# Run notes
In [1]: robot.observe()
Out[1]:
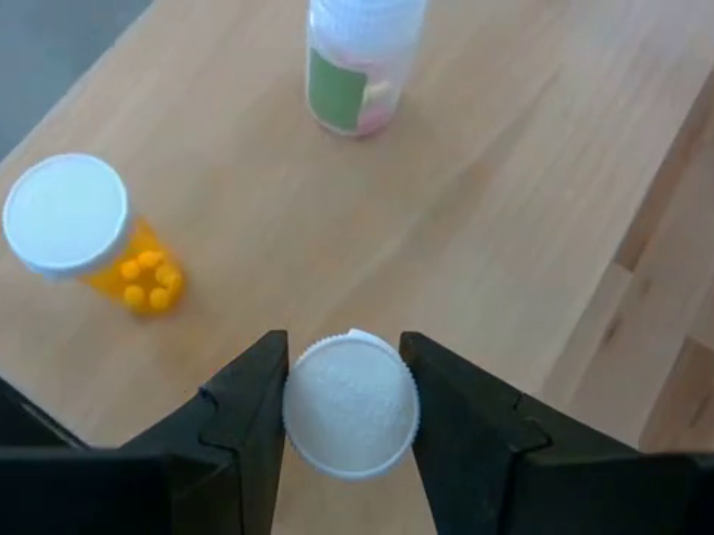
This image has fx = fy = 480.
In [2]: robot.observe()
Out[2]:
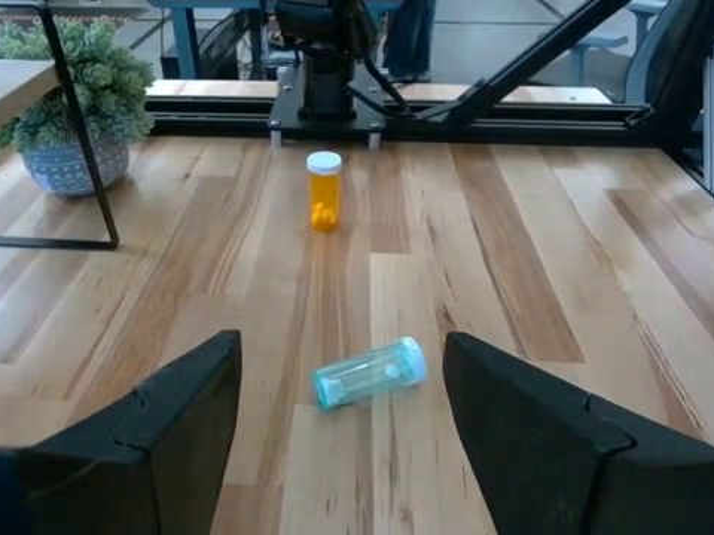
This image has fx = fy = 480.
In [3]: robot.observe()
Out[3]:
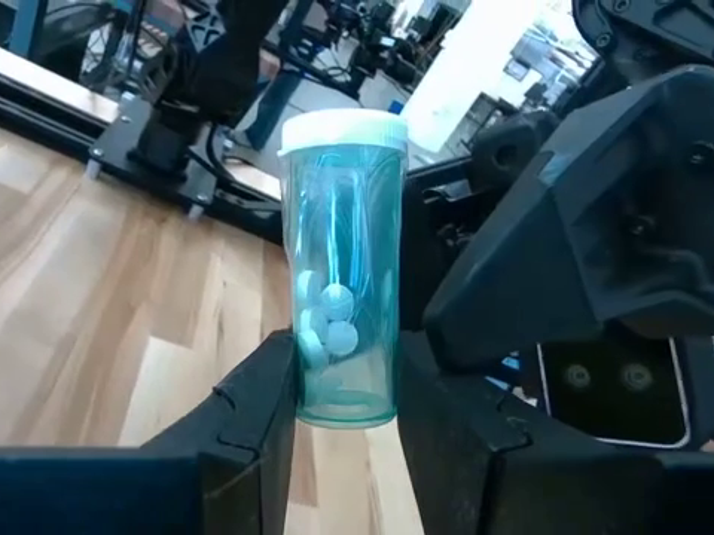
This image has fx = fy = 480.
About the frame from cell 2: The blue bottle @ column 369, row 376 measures 2.3 cm across.
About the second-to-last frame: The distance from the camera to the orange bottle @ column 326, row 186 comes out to 38.2 cm.
